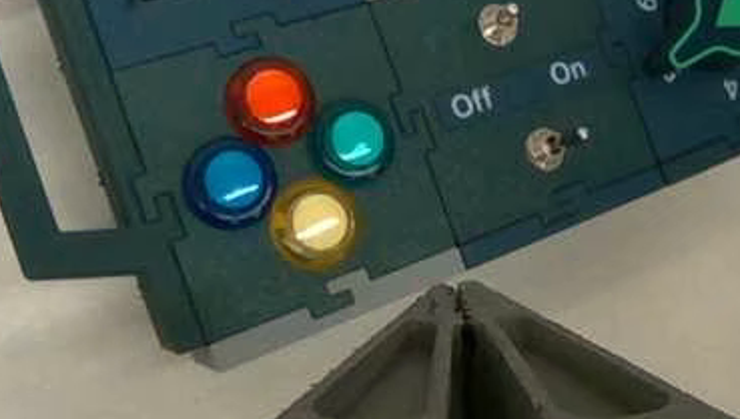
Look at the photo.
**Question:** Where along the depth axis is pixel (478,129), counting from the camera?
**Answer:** Roughly 0.345 m.

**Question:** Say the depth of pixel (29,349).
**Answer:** 0.368 m, roughly.

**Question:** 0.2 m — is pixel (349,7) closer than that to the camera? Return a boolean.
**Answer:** False

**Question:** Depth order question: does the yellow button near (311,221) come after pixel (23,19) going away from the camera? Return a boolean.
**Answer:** False

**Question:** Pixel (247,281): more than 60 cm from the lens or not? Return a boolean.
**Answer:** False

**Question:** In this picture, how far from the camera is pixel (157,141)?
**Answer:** Pixel (157,141) sits about 0.307 m away.

